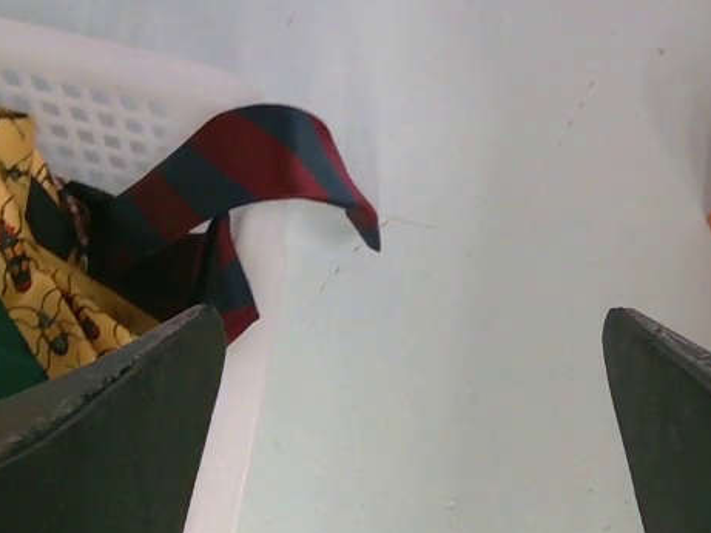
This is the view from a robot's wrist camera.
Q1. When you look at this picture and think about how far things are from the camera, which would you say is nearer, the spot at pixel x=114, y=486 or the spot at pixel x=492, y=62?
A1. Closer: the spot at pixel x=114, y=486

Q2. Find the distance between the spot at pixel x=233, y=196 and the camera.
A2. The depth is 23.8 cm.

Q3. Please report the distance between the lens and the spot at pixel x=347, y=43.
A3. Around 37.3 cm.

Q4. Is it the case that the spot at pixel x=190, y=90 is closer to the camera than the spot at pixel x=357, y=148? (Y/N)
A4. Y.

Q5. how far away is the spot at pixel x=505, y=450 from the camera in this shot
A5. That's 33.1 cm.

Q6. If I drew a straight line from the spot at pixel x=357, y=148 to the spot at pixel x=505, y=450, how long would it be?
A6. Best guess: 17.6 cm.

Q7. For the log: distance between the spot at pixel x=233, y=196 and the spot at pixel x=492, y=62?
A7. ~21.2 cm

